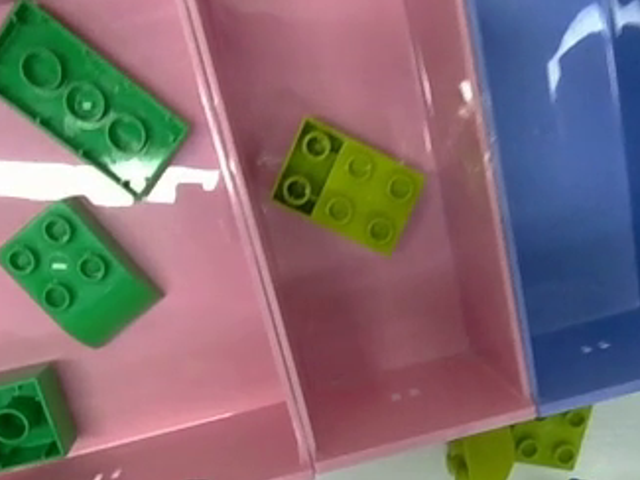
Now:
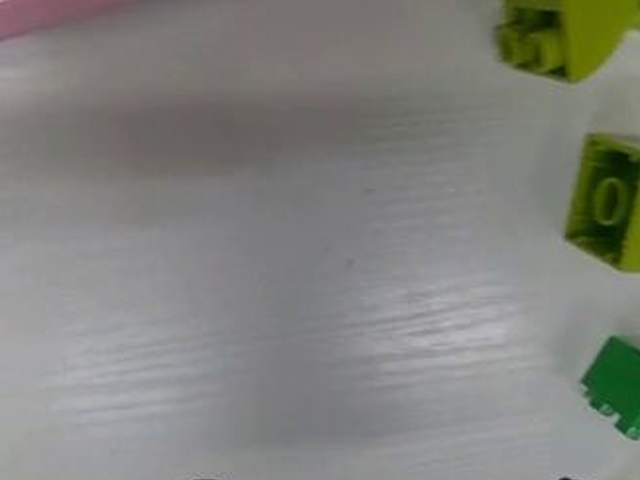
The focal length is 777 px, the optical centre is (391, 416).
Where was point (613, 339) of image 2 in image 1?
out of view
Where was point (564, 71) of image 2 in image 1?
out of view
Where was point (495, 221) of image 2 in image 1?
out of view
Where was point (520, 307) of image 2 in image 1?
out of view
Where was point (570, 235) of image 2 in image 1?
out of view
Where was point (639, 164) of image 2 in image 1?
out of view
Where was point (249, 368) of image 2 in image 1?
out of view
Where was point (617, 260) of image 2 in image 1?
out of view
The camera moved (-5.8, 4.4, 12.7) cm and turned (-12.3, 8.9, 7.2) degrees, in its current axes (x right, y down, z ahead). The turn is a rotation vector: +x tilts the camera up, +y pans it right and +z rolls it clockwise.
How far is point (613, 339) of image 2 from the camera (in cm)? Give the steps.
Same point in image 1: out of view, so can't triangulate
Depth ≈ 25.9 cm
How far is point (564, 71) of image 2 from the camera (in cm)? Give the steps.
Same point in image 1: out of view, so can't triangulate
Depth ≈ 18.5 cm
